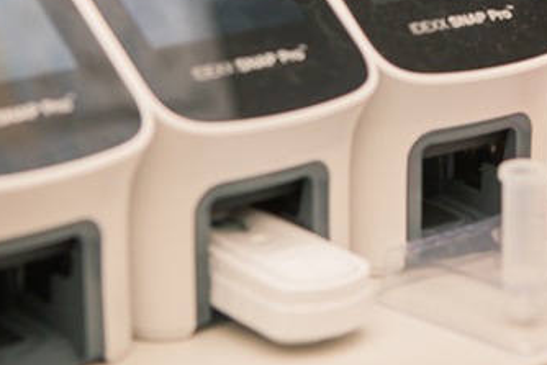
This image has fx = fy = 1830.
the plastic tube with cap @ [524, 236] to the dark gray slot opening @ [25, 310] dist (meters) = 0.15
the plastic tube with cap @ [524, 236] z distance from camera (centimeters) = 53
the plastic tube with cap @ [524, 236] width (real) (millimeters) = 13
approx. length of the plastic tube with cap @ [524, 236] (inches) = 2
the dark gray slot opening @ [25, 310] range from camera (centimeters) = 54
